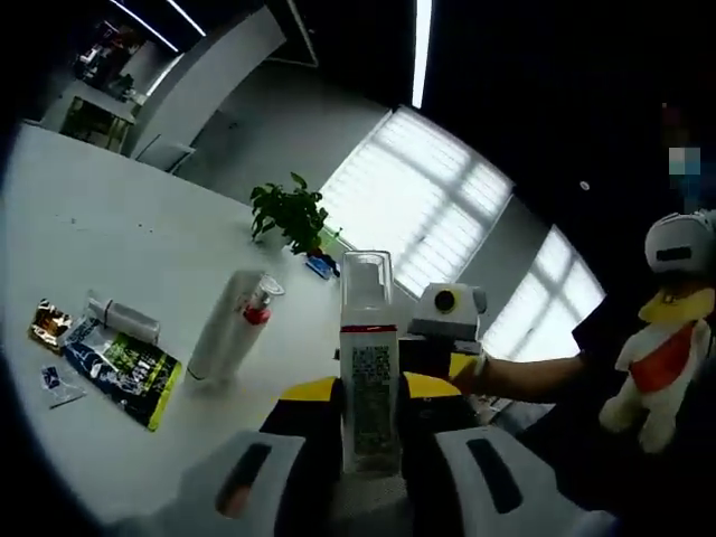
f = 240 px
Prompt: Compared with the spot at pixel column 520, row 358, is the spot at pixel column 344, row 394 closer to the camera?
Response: Yes

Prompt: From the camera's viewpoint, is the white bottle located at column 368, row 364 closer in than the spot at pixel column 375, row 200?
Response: Yes

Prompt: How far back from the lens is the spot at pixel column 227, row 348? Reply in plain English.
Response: About 0.25 meters.

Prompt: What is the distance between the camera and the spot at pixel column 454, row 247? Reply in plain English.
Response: Depth: 2.39 meters.

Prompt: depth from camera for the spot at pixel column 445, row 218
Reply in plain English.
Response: Close to 2.40 meters.

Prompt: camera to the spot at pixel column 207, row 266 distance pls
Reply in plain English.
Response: About 0.49 meters from the camera.

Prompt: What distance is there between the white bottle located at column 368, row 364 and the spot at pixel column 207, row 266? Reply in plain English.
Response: Straight line: 0.55 meters.

